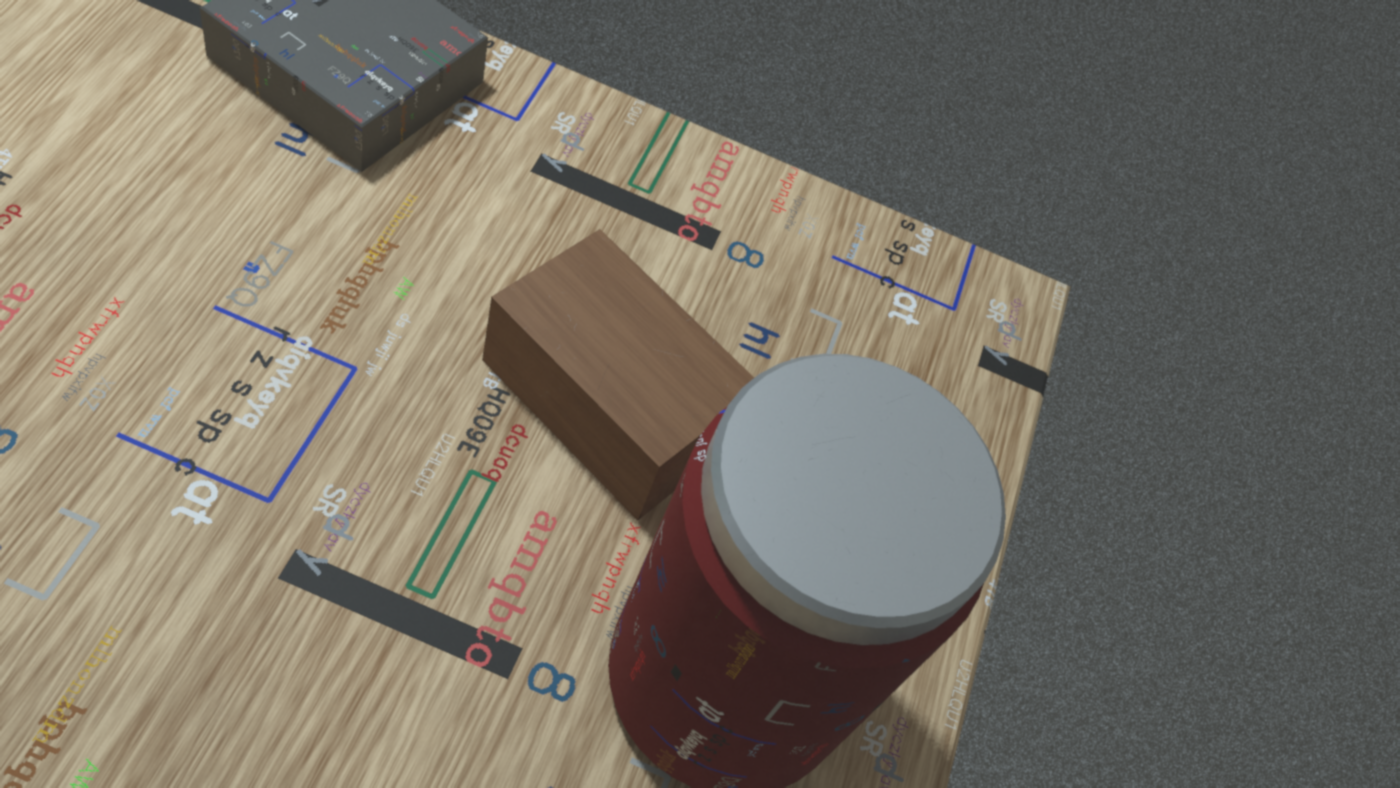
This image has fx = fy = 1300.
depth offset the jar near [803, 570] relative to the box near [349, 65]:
-0.207 m
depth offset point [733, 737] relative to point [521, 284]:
-0.089 m
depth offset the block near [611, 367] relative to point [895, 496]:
0.127 m
